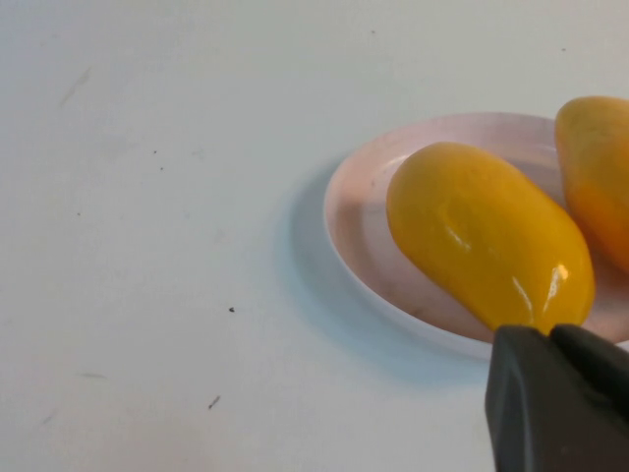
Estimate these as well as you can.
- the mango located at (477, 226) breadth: 60 mm
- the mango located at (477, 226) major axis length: 108 mm
